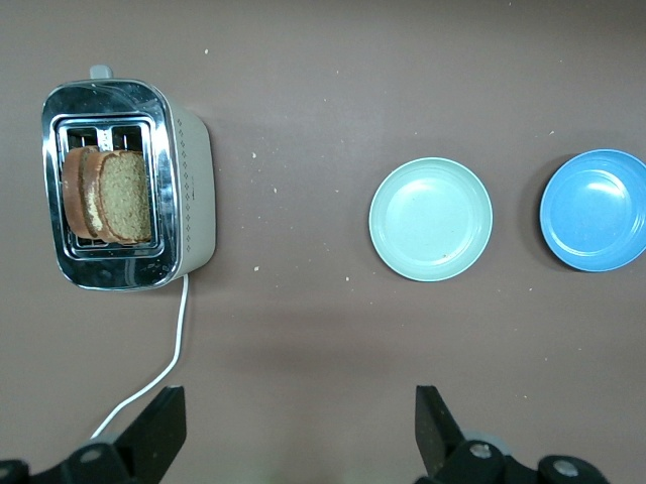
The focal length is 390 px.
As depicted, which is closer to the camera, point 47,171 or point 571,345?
point 47,171

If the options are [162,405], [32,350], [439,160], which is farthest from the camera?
[32,350]

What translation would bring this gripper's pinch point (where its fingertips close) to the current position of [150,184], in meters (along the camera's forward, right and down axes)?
(0.293, -0.196, -0.136)

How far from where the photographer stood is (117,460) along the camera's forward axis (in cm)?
10.2

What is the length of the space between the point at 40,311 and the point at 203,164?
1.274 ft

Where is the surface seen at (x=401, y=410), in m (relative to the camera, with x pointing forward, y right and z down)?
(0.684, 0.132, 0.289)

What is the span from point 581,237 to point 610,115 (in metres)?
0.20

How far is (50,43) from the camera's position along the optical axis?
0.61 metres

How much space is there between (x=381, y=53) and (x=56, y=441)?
2.825ft

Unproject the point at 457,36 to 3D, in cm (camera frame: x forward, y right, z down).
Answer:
(61.7, 20.9, -33.4)

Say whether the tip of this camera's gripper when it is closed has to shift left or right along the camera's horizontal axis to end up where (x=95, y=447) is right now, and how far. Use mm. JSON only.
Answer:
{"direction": "left", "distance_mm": 53}

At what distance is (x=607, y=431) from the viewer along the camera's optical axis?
2.271 ft

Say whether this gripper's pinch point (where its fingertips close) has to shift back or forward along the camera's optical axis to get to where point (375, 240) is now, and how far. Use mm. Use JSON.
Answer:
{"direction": "forward", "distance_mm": 468}

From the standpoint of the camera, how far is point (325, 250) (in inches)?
25.65

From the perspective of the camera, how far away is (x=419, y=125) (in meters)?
0.63

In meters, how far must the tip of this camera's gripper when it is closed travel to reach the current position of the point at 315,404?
0.56

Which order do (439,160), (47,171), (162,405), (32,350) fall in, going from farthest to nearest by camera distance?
1. (32,350)
2. (439,160)
3. (47,171)
4. (162,405)

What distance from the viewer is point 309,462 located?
2.274 ft

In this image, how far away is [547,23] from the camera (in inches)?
24.28

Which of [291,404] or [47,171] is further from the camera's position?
[291,404]

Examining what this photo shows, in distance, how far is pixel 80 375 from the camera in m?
0.67

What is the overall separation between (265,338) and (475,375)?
0.37 m

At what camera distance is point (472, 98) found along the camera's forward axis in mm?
628

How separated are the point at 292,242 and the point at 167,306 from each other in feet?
0.78

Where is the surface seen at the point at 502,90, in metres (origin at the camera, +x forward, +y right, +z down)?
(0.627, 0.284, -0.252)

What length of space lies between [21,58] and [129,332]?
0.47 meters

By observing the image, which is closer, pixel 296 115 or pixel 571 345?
pixel 296 115
